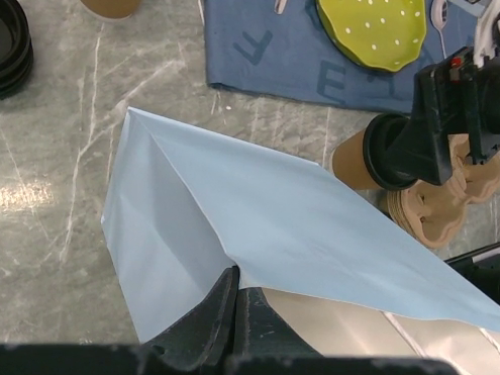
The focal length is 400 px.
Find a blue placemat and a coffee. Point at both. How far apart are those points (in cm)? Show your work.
Blue placemat: at (262, 51), depth ≈ 47.9 cm
Coffee: at (111, 3), depth ≈ 37.2 cm
Gap across the image ≈ 14.4 cm
Depth gap = 47.9 − 37.2 = 10.7 cm
Total distance = √(gap across the image² + depth gap²) = √(14.4² + 10.7²) = 17.9 cm
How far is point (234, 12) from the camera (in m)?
0.46
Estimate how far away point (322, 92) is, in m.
0.52
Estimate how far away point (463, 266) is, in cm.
60.7
